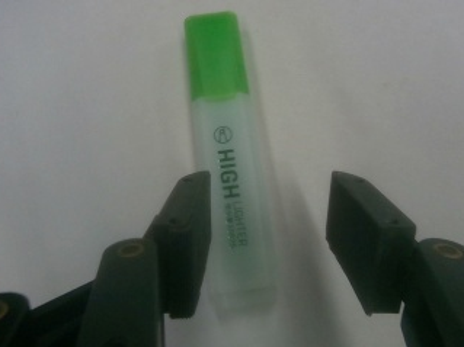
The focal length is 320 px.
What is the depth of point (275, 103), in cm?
14.3
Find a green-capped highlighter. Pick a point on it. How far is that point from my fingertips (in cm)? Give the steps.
Where the fingertips would meet: at (267, 192), depth ≈ 11.2 cm
Green-capped highlighter: at (242, 264), depth ≈ 12.2 cm
Ahead = object depth − fingertip depth = 12.2 − 11.2 = 1.0 cm
Right of the fingertips ≈ -0.9 cm
Down from the fingertips ≈ 2.9 cm
Straight-line distance = √(ahead² + right² + down²) = √(1.0² + (-0.9)² + 2.9²) = 3.2 cm
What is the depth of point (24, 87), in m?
0.147
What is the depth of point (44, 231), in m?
0.133
